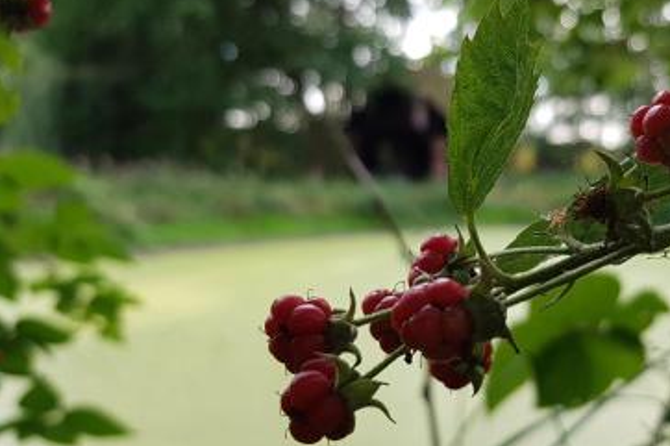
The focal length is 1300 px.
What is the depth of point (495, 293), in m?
0.201
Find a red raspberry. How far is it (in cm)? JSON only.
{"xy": [669, 132], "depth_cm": 21.2}
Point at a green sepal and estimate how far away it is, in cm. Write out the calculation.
Location: (487, 317)
Endpoints: (471, 293), (517, 350)
Apparent size = √((517 - 471)² + (350 - 293)²) = 73 px
Physical size ≈ 1.1 cm
Distance from the camera = focal length × physical size / apparent size = 1300 × 1.1 / 73 = 19.6 cm
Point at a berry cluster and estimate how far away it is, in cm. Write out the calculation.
Location: (393, 330)
Endpoints: (282, 395), (480, 295)
Apparent size = √((480 - 282)² + (395 - 295)²) = 222 px
Physical size ≈ 3.6 cm
Distance from the camera = focal length × physical size / apparent size = 1300 × 3.6 / 222 = 21.1 cm
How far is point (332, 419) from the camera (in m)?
0.208
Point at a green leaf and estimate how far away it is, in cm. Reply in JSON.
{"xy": [489, 102], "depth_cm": 21.2}
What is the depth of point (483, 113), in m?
0.212
